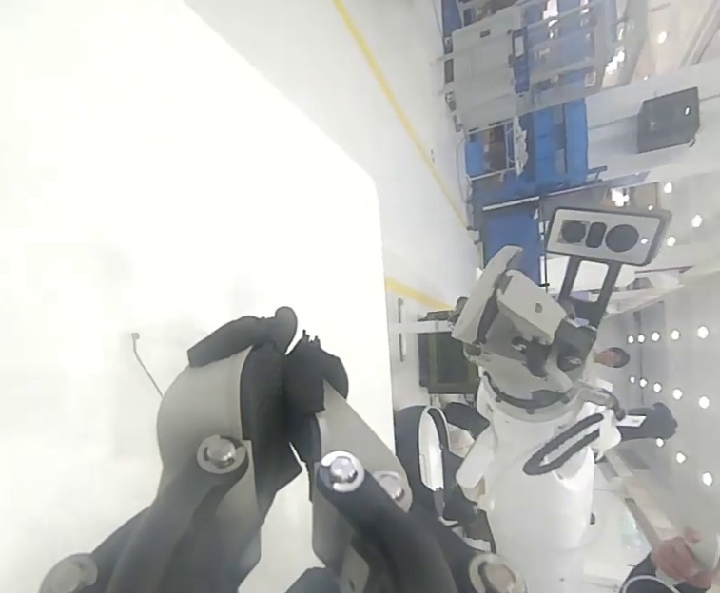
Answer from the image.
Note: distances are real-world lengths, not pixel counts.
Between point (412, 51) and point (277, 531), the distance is 174.1 in.
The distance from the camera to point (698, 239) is 252.8 in.
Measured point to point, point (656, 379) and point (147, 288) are 305.1 in apart.
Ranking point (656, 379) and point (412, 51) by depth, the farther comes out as point (656, 379).
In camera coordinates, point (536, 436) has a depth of 15.1 in.
